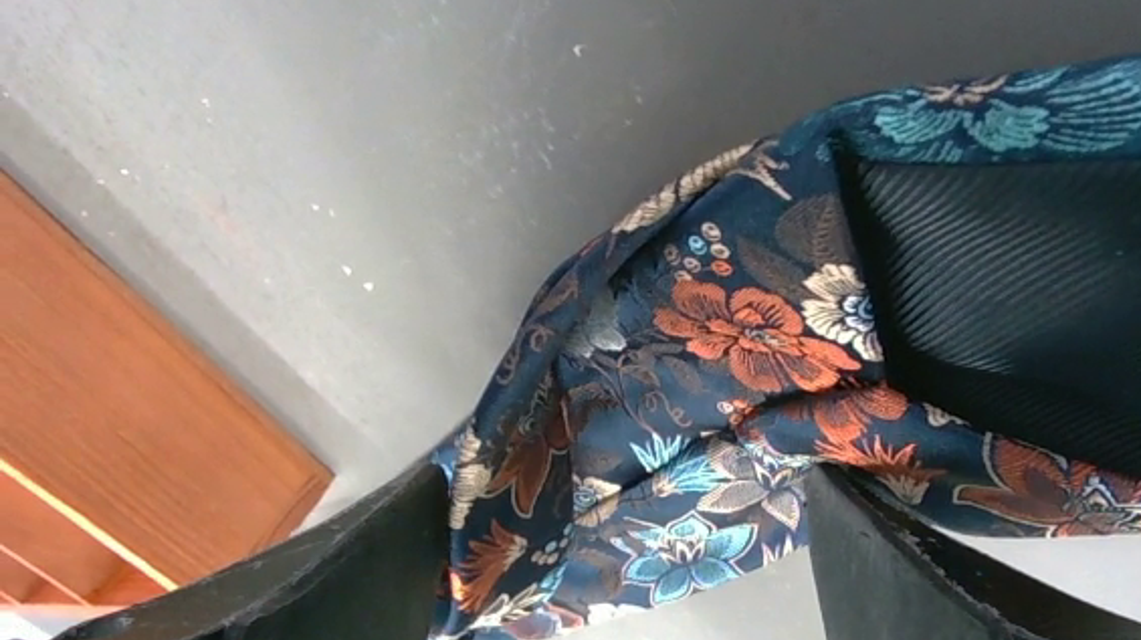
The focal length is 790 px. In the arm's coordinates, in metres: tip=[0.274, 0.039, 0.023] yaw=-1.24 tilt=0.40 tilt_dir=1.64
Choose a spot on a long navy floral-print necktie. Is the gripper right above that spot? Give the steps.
Long navy floral-print necktie: at (711, 352)
Spot straight below the gripper: (626, 481)
Offset right in the picture ≈ 0.014 m
Offset up in the picture ≈ 0.037 m
Picture right, in the arm's axes = (cos(yaw), sin(yaw)) = (cos(-1.24), sin(-1.24)) = (0.325, -0.946)
Picture up, in the arm's axes = (-sin(yaw), cos(yaw)) = (0.946, 0.325)
Move = offset right × picture right + offset up × picture up = 0.014 × (0.325, -0.946) + 0.037 × (0.946, 0.325) = (0.040, -0.001) m
New position = tip + move = (0.274, 0.039) + (0.040, -0.001) = (0.314, 0.038) m
Distance to move = √(0.040² + (-0.001)²) = 0.040 m
Lined up (within 0.02 m)? 0.040 ≥ 0.02, so no
